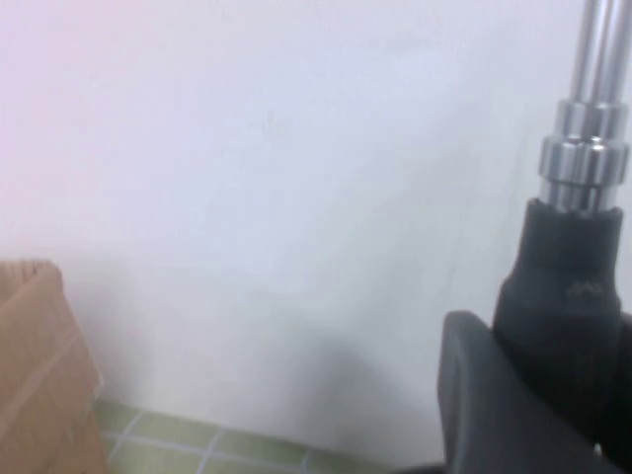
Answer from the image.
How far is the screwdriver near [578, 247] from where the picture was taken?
~9.9 cm
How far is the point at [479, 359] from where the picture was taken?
~9.6 cm
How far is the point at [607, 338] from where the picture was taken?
~10.0 cm
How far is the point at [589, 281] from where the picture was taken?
~9.9 cm
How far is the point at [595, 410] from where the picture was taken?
~10.5 cm
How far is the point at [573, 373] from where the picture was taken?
~10.0 cm
